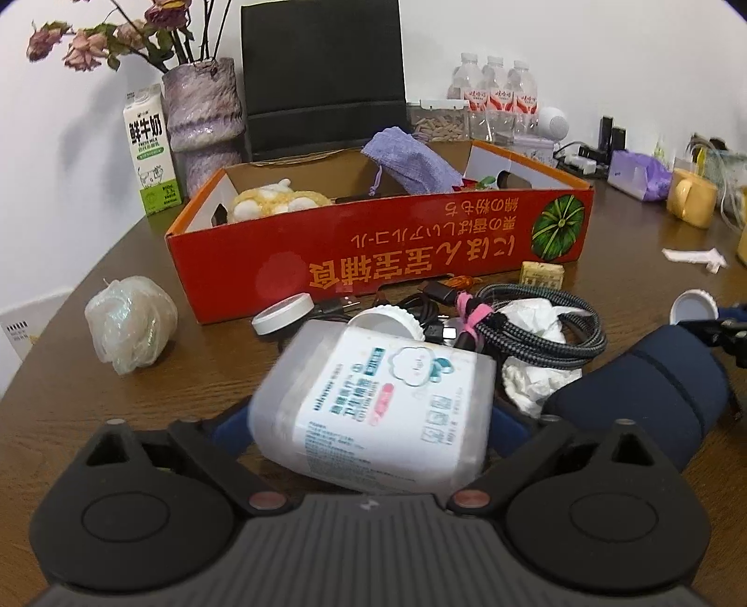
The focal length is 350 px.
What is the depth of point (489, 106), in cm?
56.4
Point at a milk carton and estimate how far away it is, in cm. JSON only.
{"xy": [149, 148], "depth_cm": 46.1}
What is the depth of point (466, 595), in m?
0.04
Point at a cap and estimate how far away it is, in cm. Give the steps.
Position in the image: (297, 306)
Edge pixels: (254, 328), (312, 299)
Apparent size = sqrt((312 - 254)^2 + (328 - 299)^2) = 65 px
True size: about 3.9 cm
Depth = focal length * true size / apparent size = 350 * 3.9 / 65 = 21.0 cm
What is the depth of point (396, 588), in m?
0.04
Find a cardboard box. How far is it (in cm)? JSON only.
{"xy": [234, 271], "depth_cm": 21.2}
